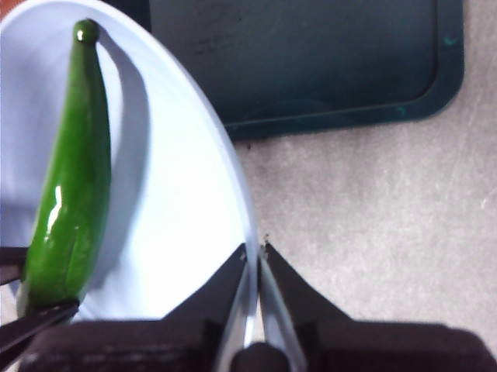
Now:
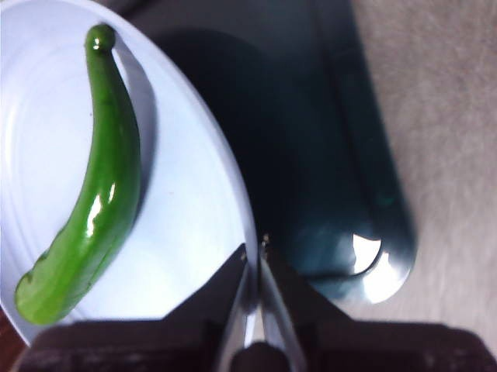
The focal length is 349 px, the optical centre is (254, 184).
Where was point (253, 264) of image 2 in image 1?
on the gripper
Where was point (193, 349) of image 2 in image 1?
on the gripper
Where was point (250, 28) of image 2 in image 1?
out of view
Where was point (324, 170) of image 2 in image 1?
[405, 29]
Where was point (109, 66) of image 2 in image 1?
moved
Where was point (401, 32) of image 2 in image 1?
out of view
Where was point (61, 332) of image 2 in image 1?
on the gripper
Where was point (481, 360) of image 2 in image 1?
on the gripper
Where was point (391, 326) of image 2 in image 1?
on the gripper
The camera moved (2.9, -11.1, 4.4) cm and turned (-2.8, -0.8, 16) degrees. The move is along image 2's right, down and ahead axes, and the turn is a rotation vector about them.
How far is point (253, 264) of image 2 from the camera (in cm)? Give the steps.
Same point in image 1: it moves with the camera, so can't triangulate
Depth by eye ≈ 11.6 cm
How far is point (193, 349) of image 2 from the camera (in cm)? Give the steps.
Same point in image 1: it moves with the camera, so can't triangulate
Depth by eye ≈ 5.3 cm
